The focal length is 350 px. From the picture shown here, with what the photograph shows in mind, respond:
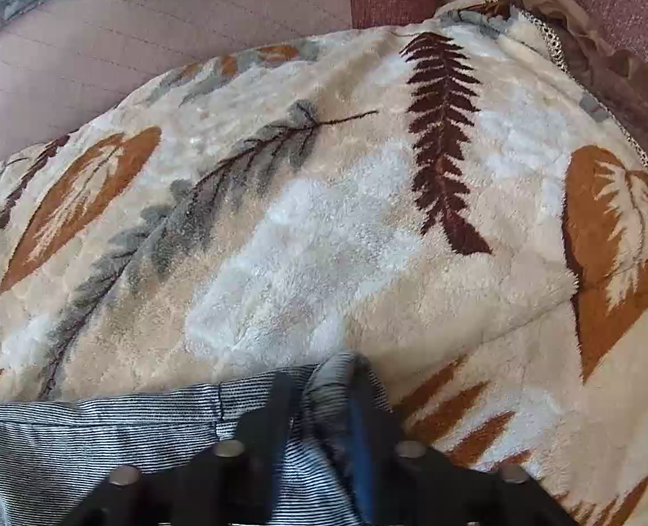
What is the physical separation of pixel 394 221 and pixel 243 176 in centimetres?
8.3

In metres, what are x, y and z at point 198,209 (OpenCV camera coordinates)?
(-0.065, -0.029, 0.173)

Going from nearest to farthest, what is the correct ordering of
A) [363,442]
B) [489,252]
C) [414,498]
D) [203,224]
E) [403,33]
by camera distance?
[414,498]
[363,442]
[489,252]
[203,224]
[403,33]

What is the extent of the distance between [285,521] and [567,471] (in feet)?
0.378

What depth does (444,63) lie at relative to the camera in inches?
8.76

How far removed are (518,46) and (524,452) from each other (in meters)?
0.306

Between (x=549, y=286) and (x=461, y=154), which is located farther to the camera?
(x=461, y=154)

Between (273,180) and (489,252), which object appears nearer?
(489,252)

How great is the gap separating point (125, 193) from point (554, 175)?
0.263m

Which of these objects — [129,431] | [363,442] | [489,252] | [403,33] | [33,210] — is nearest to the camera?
[363,442]

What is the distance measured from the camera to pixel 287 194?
0.172 meters

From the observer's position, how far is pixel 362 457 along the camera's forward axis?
0.075 metres

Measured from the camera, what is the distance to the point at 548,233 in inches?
5.74

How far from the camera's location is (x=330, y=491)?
0.325 ft

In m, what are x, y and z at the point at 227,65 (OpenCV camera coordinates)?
(-0.085, -0.181, 0.269)

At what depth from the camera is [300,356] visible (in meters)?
0.134

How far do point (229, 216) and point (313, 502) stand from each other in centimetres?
13.5

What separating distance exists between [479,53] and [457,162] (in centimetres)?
14.2

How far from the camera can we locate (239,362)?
0.442 feet

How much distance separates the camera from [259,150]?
0.186 meters

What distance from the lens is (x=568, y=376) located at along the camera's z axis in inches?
4.54

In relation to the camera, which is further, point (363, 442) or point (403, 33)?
point (403, 33)

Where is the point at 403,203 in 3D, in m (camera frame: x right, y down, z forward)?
(0.038, -0.029, 0.163)
